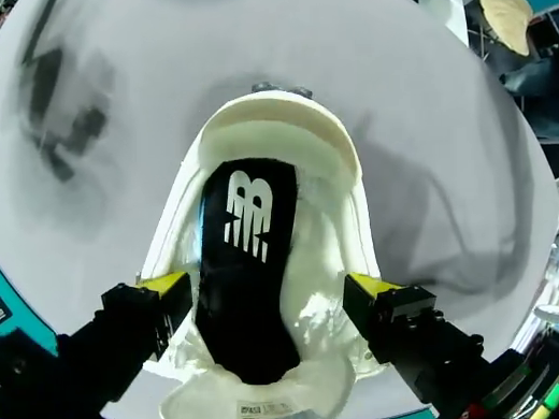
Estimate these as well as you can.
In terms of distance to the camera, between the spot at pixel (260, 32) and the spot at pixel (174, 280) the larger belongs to the spot at pixel (260, 32).
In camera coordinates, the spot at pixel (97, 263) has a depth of 172 millimeters.
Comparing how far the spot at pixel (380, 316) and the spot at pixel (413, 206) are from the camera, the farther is the spot at pixel (413, 206).
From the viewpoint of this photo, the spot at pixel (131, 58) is 143 millimeters away.
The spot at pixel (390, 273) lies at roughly 197 millimeters from the camera.
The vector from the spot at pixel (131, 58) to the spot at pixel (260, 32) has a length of 124 millimeters.
